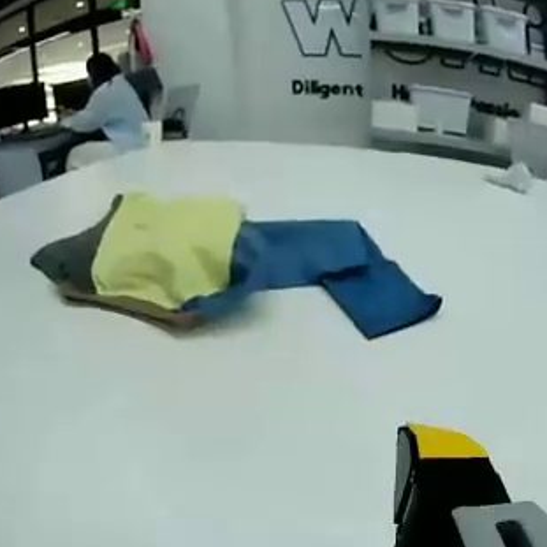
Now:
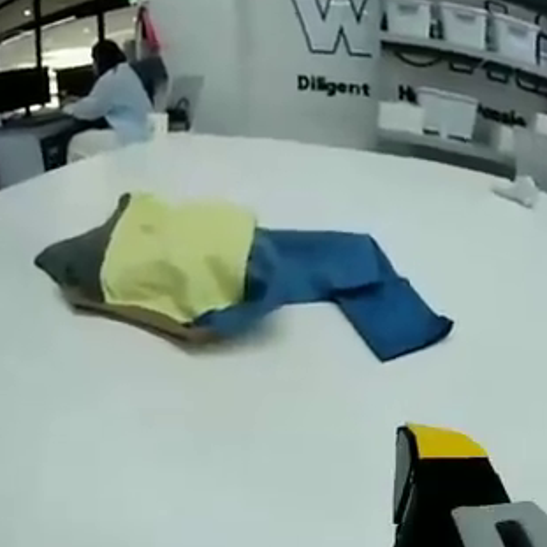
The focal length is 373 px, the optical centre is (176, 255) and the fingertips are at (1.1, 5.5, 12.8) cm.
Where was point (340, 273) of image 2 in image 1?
[327, 258]
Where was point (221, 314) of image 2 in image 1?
[208, 299]
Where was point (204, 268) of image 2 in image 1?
[192, 258]
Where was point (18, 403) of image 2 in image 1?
[11, 391]
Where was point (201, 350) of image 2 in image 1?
[188, 334]
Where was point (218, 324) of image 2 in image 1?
[204, 308]
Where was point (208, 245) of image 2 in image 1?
[195, 237]
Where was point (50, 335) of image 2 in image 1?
[44, 330]
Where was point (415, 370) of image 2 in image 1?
[404, 348]
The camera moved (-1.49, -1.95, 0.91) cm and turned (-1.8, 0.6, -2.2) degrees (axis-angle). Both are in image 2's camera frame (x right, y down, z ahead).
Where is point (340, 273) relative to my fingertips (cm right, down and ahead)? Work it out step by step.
In image 1: (327, 258)
Lens distortion: large, but it has little effect on this depth
Without the rotation = (327, 258) rotated by (1.8, -0.6, 2.2) degrees = (322, 252)
Disparity in y = 252 - 273 = -21 px
Pixels from centre = 252 - 255 = -3 px
Depth = (focal length * move down - pixels from centre * move ahead) / disparity = (373 * (-1.95) - (-3) * 0.91) / (-21) = (-727.35 - (-2.73)) / (-21) = -724.62 / (-21) = 34.5 cm
Right of the camera: about 16.2 cm
Down from the camera: about 1.8 cm
From the fingertips = (right, down, depth) - fingertips = (16.2, 1.8, 34.5) - (1.1, 5.5, 12.8) = (15.1, -3.7, 21.7) cm
Would closing now pinch that exact spot? no
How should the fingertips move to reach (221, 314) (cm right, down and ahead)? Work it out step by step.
In image 1: (208, 299)
Lens distortion: small
Without the rotation = (208, 299) rotated by (1.8, -0.6, 2.2) degrees = (202, 288)
Disparity in y = 288 - 314 = -26 px
Pixels from centre = 288 - 255 = 33 px
Depth = (focal length * move down - pixels from centre * move ahead) / disparity = (373 * (-1.95) - 33 * 0.91) / (-26) = (-727.35 - 30.03) / (-26) = -757.38 / (-26) = 29.1 cm
Right of the camera = (x - centre x) * depth / focal length = (221 - 176) * 29.1 / 373 = 3.5 cm
Down from the camera = (y - centre y) * depth / focal length = (314 - 255) * 29.1 / 373 = 4.6 cm
From the fingertips = (right, down, depth) - fingertips = (3.5, 4.6, 29.1) - (1.1, 5.5, 12.8) = (2.4, -0.9, 16.3) cm
Would closing now pinch that exact spot? no
